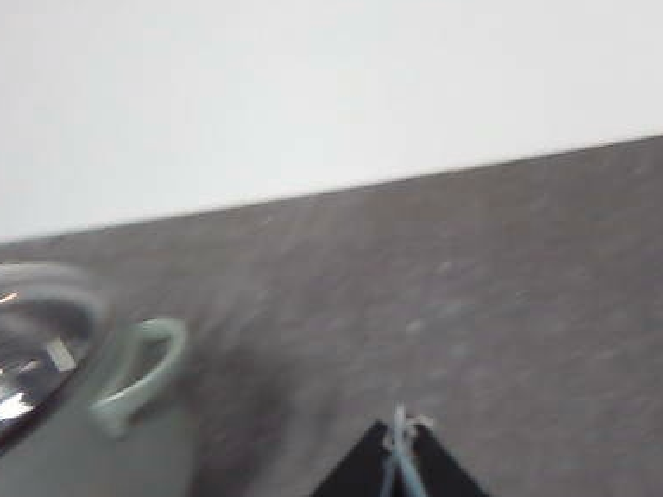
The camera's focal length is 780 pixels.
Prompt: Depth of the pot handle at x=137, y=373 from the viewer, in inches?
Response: 16.5 inches

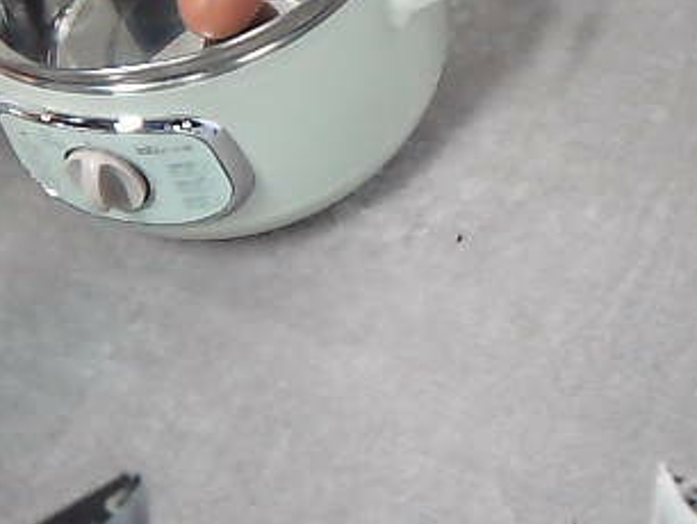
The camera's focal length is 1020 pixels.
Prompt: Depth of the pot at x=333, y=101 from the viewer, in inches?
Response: 18.7 inches

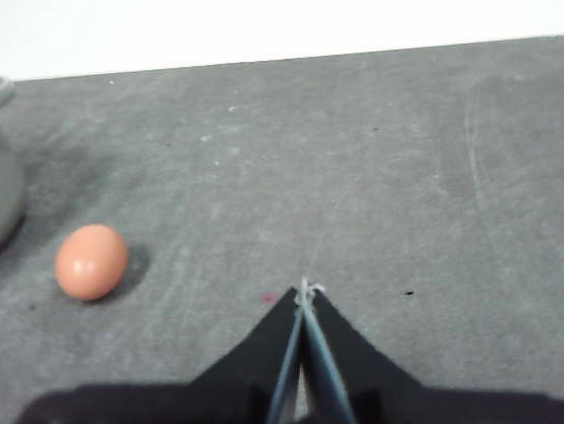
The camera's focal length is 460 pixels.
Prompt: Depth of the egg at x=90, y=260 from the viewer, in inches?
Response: 11.7 inches

